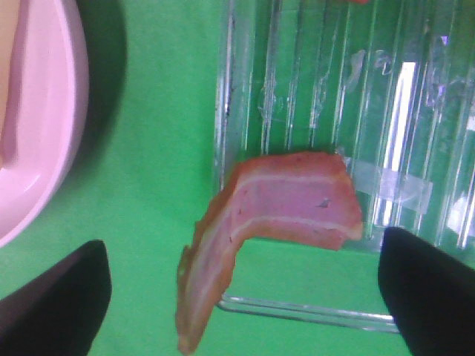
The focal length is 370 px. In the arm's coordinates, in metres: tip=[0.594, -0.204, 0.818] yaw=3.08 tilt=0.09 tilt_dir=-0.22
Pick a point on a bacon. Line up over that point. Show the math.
Bacon: pixel (289, 208)
Spot straight below the gripper: (245, 194)
Gap right in the image: about 0.021 m
Gap up in the image: about -0.013 m
Image right, in the arm's axes = (cos(yaw), sin(yaw)) = (cos(3.08), sin(3.08)) = (-0.998, 0.062)
Image up, in the arm's axes = (-sin(yaw), cos(yaw)) = (-0.062, -0.998)
Move = gap right * image right + gap up * image up = 0.021 * (-0.998, 0.062) + (-0.013) * (-0.062, -0.998) = (-0.020, 0.014) m
New position = tip + move = (0.594, -0.204) + (-0.020, 0.014) = (0.574, -0.190) m
Length of the move = sqrt((-0.020)^2 + 0.014^2) = 0.024 m
Lined up before moving (within 0.02 m)? 0.024 >= 0.02, so no
